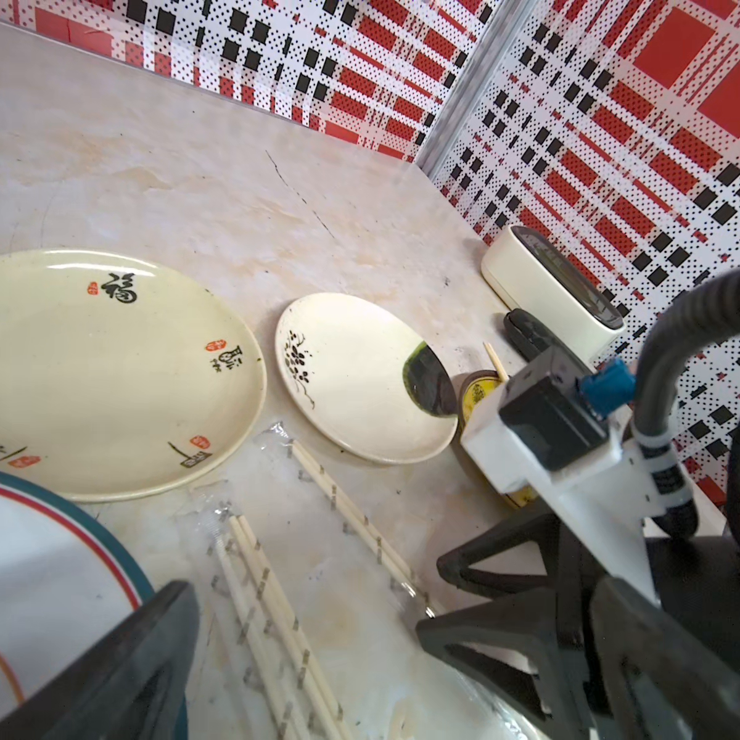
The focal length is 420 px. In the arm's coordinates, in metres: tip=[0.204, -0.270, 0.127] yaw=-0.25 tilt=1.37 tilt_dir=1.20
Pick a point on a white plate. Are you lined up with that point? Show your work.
White plate: at (364, 374)
Going straight down, the gripper lands at: (243, 721)
Offset right in the image ≈ 0.037 m
Offset up in the image ≈ 0.202 m
Image right, in the arm's axes = (cos(yaw), sin(yaw)) = (cos(-0.25), sin(-0.25)) = (0.969, -0.247)
Image up, in the arm's axes = (-sin(yaw), cos(yaw)) = (0.247, 0.969)
Move = offset right × image right + offset up × image up = 0.037 × (0.969, -0.247) + 0.202 × (0.247, 0.969) = (0.086, 0.187) m
Target = tip + move = (0.204, -0.270) + (0.086, 0.187) = (0.290, -0.083) m
Distance to move = √(0.086² + 0.187²) = 0.206 m
Lined up (within 0.02 m)? 0.206 ≥ 0.02, so no
